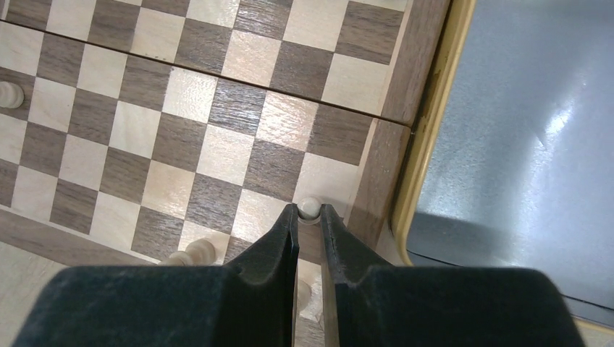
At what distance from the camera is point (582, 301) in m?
0.179

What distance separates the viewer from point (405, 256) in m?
0.145

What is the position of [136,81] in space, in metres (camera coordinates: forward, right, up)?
(0.190, -0.108, 0.060)

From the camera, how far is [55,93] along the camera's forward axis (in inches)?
7.84

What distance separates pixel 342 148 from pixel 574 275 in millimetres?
154

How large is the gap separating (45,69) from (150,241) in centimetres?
13.0

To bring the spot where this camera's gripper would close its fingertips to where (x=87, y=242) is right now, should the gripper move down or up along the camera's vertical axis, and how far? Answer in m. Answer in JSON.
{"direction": "down", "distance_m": 0.026}

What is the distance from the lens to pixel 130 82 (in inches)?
7.52

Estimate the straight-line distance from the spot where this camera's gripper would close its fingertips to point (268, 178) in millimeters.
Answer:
42

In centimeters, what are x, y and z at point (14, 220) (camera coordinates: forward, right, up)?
(20.8, -20.0, -2.8)

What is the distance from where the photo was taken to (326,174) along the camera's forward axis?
0.176m

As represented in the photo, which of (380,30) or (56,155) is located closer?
(380,30)

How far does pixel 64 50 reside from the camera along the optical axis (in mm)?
197

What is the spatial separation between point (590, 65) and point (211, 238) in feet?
0.789

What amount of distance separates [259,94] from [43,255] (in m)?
0.181

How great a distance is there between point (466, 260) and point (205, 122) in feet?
0.576

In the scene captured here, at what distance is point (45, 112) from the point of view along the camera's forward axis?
0.659 ft

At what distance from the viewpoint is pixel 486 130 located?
183 millimetres

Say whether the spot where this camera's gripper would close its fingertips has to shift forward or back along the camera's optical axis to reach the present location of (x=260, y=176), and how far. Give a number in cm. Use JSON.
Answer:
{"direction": "forward", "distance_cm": 3.2}

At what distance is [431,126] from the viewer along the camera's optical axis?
0.142 meters

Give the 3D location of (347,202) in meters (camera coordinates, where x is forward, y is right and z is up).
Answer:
(0.175, 0.019, -0.013)

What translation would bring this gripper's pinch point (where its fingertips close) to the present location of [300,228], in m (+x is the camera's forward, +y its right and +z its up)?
(0.029, -0.005, -0.013)

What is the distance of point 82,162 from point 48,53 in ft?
0.241

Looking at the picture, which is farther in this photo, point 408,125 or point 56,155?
point 56,155
